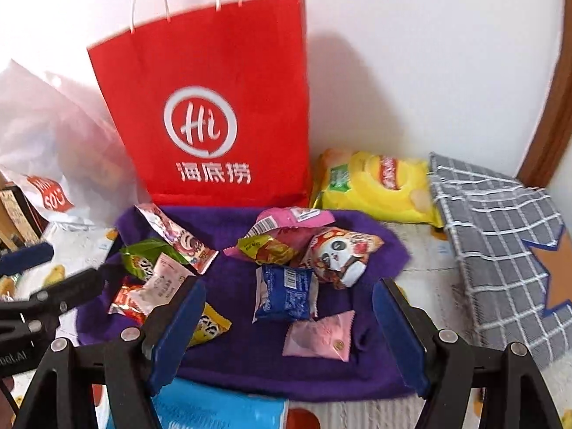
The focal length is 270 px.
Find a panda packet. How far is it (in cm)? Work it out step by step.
Location: (341, 258)
Endpoints: (314, 236), (365, 269)
Apparent size = sqrt((365 - 314)^2 + (269 - 236)^2) = 61 px
Real size ≈ 6.3 cm
Distance from the camera = focal length * real size / apparent size = 270 * 6.3 / 61 = 27.9 cm
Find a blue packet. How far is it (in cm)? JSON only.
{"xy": [284, 293], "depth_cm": 24.4}
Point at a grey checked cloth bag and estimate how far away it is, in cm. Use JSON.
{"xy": [511, 245], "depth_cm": 28.7}
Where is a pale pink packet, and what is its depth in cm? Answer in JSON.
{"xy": [321, 335], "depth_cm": 23.3}
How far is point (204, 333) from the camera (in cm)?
23.9
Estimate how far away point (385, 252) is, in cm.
29.1
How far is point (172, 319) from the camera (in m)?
0.08
